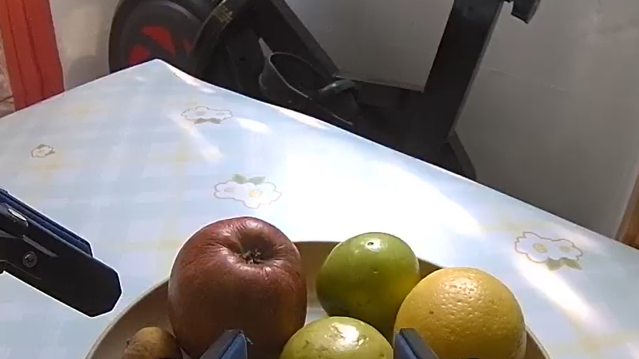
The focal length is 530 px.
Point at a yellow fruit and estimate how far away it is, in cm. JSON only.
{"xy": [464, 310], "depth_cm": 18.9}
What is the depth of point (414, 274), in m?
0.23
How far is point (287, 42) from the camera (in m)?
0.83
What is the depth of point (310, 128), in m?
0.44
